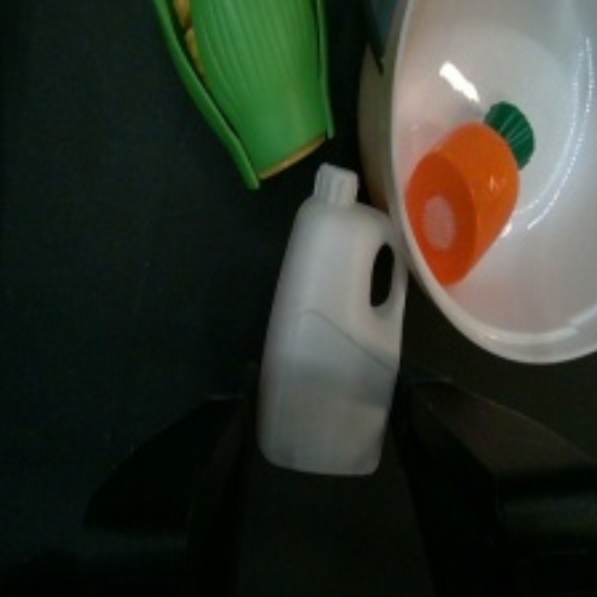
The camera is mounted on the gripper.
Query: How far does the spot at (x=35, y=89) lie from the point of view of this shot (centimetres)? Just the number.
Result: 13.4
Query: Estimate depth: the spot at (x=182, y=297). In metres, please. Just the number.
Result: 0.159
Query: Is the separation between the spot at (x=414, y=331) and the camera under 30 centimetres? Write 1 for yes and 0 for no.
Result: 1
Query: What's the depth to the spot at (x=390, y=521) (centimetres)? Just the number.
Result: 20.4
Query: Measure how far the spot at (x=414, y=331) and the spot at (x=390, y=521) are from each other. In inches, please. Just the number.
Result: 3.0
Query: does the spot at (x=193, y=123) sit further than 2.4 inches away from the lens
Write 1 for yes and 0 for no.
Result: 1
